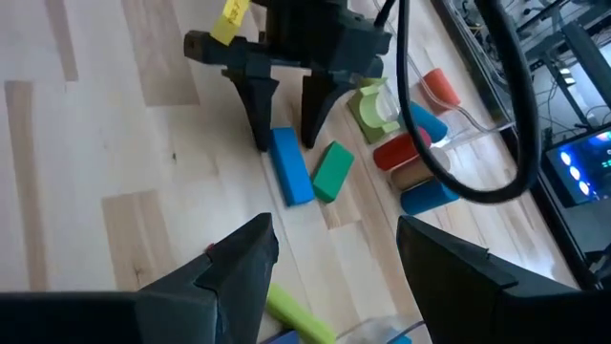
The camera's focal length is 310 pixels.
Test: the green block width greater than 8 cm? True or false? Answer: false
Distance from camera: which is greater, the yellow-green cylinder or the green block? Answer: the green block
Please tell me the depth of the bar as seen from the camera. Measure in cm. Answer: 29 cm
